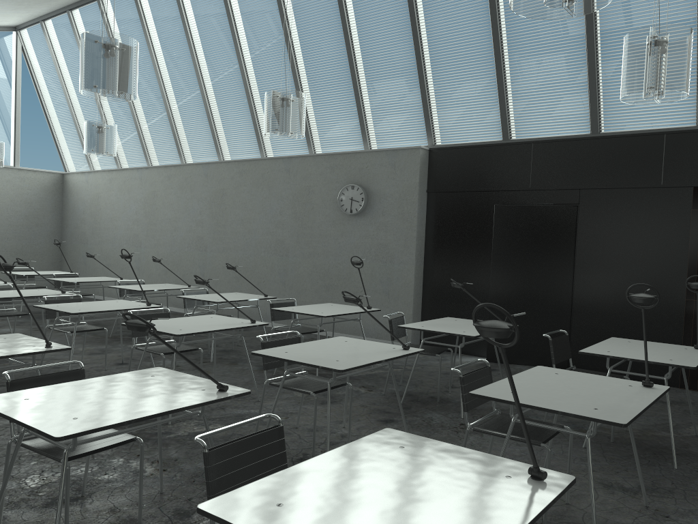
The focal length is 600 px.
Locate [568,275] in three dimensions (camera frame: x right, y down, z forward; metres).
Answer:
(2.42, 0.15, 6.64)

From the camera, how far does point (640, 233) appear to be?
6.16 meters

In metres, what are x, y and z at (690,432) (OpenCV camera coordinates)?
(2.57, 1.28, 4.55)

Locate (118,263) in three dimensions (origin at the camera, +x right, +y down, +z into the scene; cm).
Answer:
(-437, 2, 1146)

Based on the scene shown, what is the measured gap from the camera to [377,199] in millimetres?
7856

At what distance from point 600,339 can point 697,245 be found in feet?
4.39

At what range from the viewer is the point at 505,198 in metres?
7.03

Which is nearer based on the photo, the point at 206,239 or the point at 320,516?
the point at 320,516

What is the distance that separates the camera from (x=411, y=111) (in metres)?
7.61

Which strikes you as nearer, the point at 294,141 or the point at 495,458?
the point at 495,458

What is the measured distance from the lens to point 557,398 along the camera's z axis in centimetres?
280

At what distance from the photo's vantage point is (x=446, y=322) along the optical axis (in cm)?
534

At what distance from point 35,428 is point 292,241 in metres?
6.69

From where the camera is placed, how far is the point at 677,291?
235 inches

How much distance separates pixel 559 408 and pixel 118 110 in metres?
10.6

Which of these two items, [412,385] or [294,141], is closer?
[412,385]

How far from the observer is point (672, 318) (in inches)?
236

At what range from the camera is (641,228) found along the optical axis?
242 inches

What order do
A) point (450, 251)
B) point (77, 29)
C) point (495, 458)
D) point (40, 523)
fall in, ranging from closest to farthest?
point (495, 458) < point (40, 523) < point (450, 251) < point (77, 29)

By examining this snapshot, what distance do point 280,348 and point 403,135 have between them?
4.72m

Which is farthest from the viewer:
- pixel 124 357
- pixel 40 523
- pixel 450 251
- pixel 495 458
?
pixel 450 251

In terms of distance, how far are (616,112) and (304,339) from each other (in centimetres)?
460

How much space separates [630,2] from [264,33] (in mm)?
4841
